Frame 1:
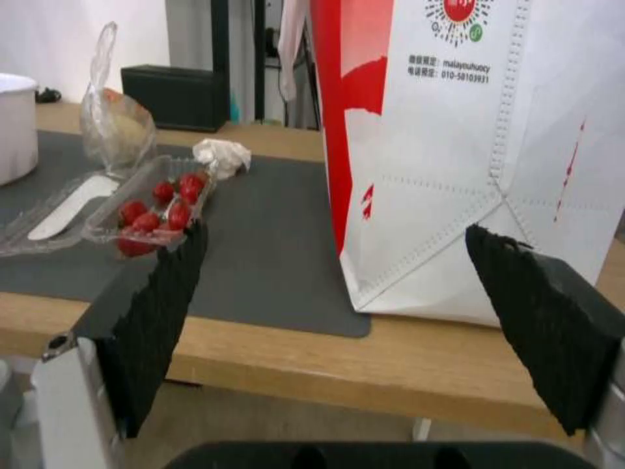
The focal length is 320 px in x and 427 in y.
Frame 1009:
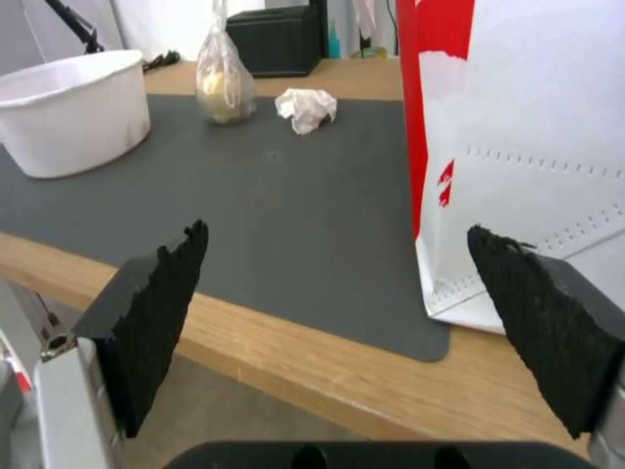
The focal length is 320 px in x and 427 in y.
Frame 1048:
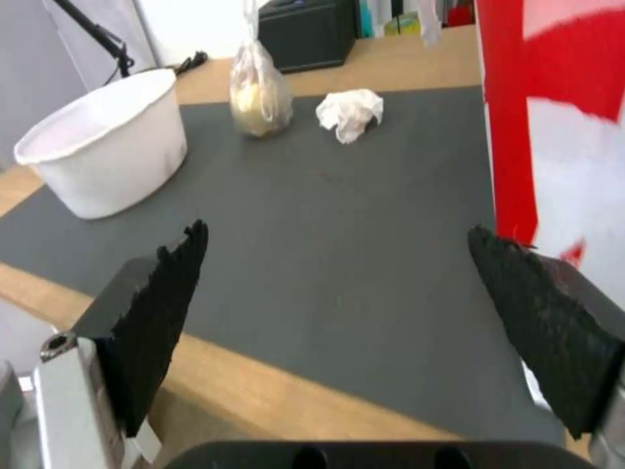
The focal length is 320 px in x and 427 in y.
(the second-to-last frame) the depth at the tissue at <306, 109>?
Somewhere near 467 millimeters.
